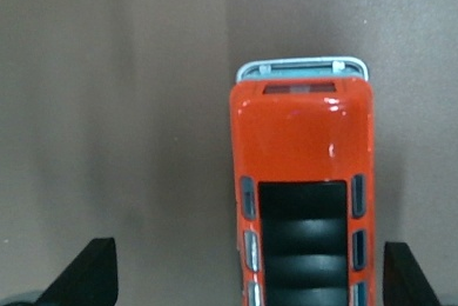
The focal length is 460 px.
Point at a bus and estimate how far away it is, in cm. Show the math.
Location: (301, 112)
Edge pixels: (238, 213), (374, 211)
Apparent size = √((374 - 238)² + (213 - 211)²) = 136 px
Real size ≈ 4.5 cm
Depth = focal length · real size / apparent size = 460 · 4.5 / 136 = 15.2 cm
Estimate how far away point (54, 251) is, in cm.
21.0
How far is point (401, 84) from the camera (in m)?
0.19
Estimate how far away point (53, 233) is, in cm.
20.9
